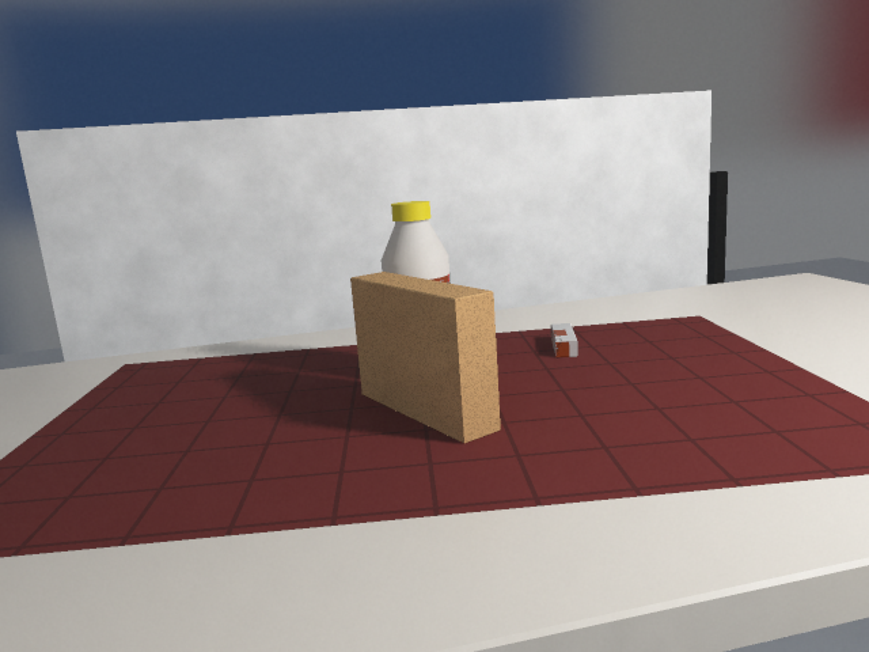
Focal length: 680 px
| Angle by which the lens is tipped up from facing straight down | 76° |
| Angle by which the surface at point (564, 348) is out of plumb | 2° |
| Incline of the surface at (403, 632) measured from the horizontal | 0° |
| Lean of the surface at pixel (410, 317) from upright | 0° |
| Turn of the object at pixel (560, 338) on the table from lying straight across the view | 85° |
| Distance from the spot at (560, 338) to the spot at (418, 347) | 18.3 centimeters |
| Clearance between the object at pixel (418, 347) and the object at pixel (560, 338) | 13.7 centimeters |
